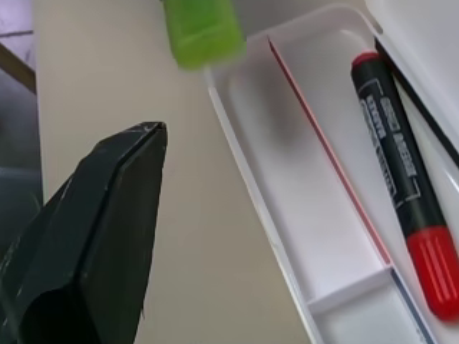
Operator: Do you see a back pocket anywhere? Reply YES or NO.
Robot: NO
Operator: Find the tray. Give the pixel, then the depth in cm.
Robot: (278, 126), 26.4 centimeters
